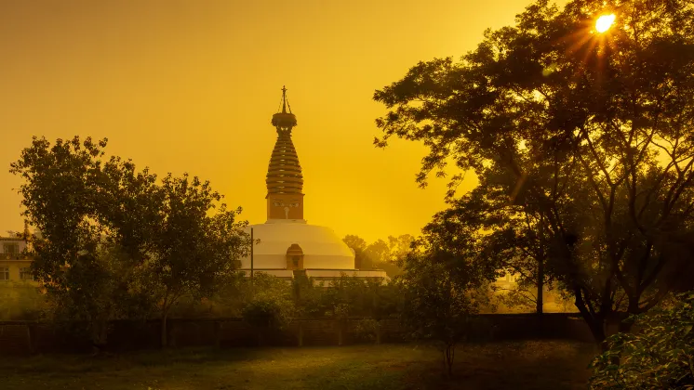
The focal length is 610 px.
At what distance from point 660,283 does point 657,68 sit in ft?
32.0

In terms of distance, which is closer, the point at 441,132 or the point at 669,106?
the point at 669,106

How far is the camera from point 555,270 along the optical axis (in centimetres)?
2017

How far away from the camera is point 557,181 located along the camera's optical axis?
68.1 feet

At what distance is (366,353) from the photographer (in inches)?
1086

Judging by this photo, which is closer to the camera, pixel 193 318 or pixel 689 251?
pixel 689 251

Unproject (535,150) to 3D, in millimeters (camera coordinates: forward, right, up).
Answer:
(19703, 6121, 1436)

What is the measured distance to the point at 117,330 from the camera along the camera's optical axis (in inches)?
1107

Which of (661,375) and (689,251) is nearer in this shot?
(661,375)

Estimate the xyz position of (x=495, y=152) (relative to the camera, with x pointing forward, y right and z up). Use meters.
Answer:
(21.12, 5.17, 1.47)

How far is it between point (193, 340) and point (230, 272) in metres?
3.63

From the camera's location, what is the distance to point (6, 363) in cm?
2505

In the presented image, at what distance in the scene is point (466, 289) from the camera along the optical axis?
2273 cm

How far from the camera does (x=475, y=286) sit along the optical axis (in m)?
23.1

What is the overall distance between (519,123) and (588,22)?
3.62 m

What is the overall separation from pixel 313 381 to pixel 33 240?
14764 mm

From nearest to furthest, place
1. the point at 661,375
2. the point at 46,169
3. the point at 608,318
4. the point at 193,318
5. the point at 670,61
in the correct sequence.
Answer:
the point at 661,375, the point at 670,61, the point at 608,318, the point at 46,169, the point at 193,318

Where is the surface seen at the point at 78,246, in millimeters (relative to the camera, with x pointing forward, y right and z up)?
(26641, -11791, -2268)

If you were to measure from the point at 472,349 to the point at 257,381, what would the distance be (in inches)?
442

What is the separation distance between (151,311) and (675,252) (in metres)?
21.9

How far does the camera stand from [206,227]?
2953 centimetres

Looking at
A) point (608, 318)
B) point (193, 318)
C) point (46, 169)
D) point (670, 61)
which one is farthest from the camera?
point (193, 318)

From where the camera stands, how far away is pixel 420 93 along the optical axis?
20.7 metres
